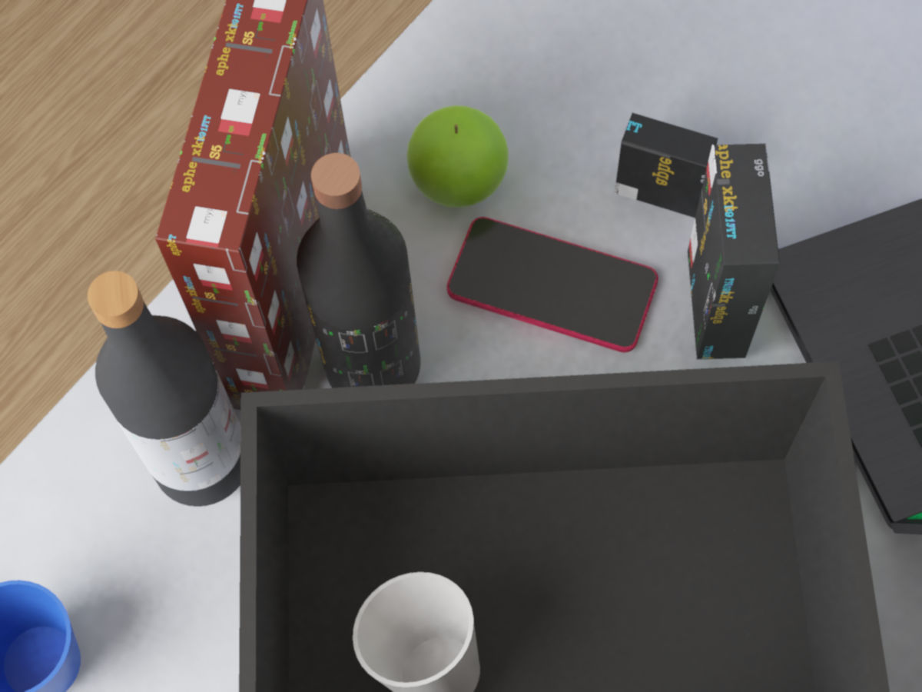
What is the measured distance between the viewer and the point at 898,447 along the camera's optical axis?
1.20m

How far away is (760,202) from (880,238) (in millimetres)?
206

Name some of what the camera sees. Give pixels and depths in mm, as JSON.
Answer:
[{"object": "bottle", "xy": [165, 395], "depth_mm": 1023}, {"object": "phone", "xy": [553, 284], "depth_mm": 1263}]

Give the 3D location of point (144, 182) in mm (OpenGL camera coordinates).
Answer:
(-453, 234, -2267)

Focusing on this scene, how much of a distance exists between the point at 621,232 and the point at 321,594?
0.38m

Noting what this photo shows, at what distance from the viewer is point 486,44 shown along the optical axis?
136.4cm

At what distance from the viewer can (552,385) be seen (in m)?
1.05

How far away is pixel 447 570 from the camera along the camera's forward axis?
1.18 meters

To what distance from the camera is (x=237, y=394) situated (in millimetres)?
1202

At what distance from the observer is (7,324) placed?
7.165 ft

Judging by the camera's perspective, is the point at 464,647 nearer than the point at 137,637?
Yes

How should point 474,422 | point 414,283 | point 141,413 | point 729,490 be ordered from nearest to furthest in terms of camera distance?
point 141,413 → point 474,422 → point 729,490 → point 414,283

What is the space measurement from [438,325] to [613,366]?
0.14 m

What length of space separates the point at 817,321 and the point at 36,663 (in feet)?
2.12

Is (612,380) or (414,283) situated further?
(414,283)

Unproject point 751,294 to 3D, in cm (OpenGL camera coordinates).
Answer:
(20.8, 3.7, -113.3)

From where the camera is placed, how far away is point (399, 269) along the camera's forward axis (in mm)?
1067

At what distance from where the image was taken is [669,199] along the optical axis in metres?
1.28
